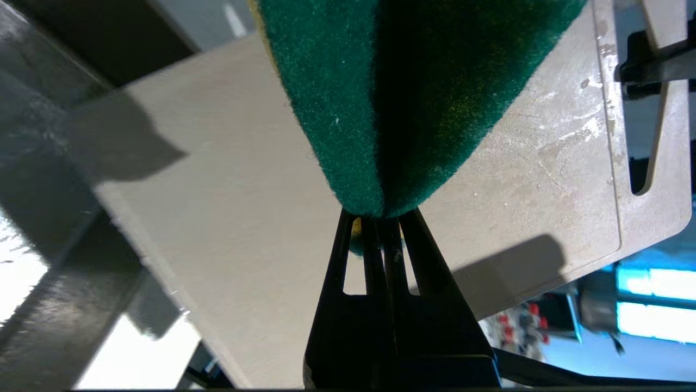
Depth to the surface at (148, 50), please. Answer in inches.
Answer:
16.1 in
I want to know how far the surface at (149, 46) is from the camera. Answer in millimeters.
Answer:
406 mm
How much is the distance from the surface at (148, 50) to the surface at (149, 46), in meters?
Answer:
0.005 m
